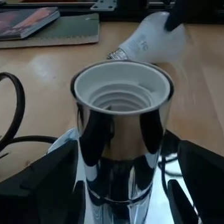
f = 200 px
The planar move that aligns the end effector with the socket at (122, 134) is 0.00 metres to the left and 0.02 metres up.
